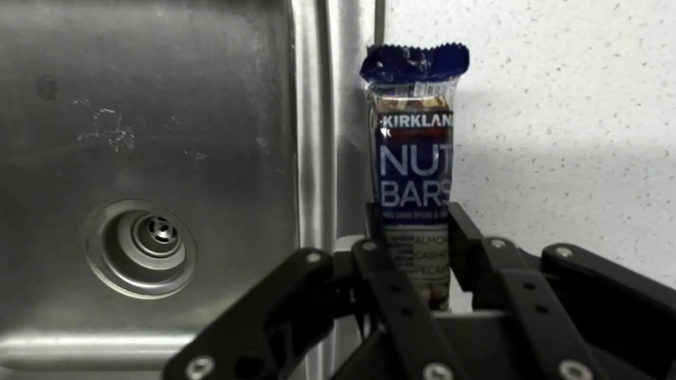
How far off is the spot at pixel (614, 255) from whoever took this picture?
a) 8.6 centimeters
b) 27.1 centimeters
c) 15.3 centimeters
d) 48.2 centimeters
b
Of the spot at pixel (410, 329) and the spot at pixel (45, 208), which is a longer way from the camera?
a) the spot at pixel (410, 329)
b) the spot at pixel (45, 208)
b
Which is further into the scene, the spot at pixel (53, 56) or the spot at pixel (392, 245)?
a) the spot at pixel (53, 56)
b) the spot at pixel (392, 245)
a
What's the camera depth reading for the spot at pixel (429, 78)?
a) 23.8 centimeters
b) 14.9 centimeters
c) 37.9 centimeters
b
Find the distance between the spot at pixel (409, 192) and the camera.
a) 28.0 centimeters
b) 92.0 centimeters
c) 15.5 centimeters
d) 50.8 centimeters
c
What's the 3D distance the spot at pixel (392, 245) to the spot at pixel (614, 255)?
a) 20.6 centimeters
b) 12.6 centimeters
a
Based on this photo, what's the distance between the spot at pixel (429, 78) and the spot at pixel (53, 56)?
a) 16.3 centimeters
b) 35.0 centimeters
b
